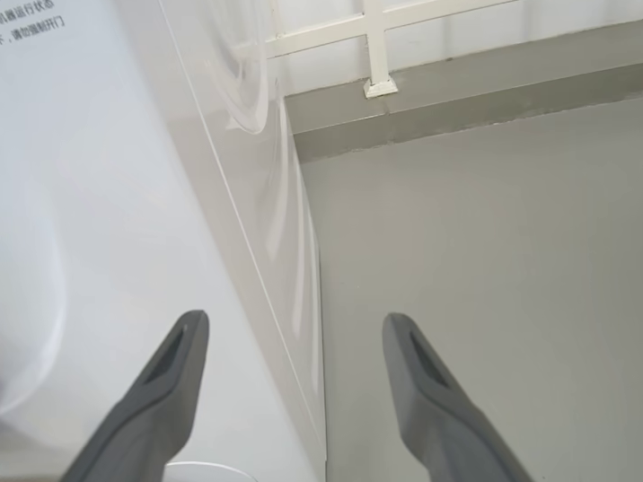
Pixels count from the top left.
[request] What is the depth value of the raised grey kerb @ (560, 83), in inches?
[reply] 36.3 in.
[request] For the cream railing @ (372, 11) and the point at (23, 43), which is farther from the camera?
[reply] The cream railing @ (372, 11).
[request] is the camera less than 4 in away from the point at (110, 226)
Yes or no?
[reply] No.
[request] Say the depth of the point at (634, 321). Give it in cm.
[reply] 53.6 cm.
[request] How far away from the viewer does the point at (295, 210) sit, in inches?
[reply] 19.8 in.
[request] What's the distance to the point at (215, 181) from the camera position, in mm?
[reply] 225 mm.
